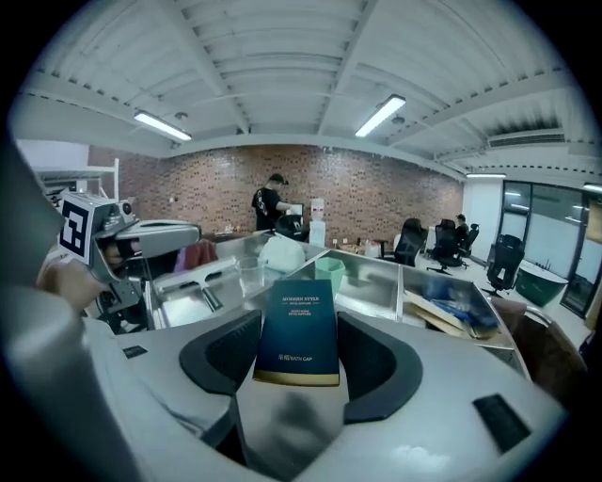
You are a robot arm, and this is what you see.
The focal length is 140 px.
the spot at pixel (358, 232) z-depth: 4.2 m
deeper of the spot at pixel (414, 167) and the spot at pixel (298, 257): the spot at pixel (414, 167)
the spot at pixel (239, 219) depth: 3.9 m
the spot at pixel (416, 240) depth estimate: 2.1 m
